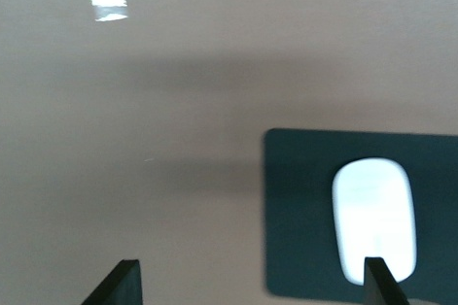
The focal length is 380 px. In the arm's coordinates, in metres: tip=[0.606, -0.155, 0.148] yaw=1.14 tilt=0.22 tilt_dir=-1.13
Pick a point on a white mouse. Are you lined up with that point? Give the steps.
White mouse: at (373, 205)
Where the gripper would land: (292, 149)
Offset right in the picture ~ 0.066 m
Offset up in the picture ~ -0.038 m
Picture right, in the arm's axes = (cos(yaw), sin(yaw)) = (cos(1.14), sin(1.14)) = (0.418, 0.909)
Picture up, in the arm's axes = (-sin(yaw), cos(yaw)) = (-0.909, 0.418)
Move = offset right * picture right + offset up * picture up = 0.066 * (0.418, 0.909) + (-0.038) * (-0.909, 0.418) = (0.062, 0.044) m
Goal = tip + move = (0.606, -0.155) + (0.062, 0.044) = (0.668, -0.111) m
Distance to move = sqrt(0.062**2 + 0.044**2) = 0.076 m
Lined up (within 0.02 m)? 0.076 >= 0.02, so no
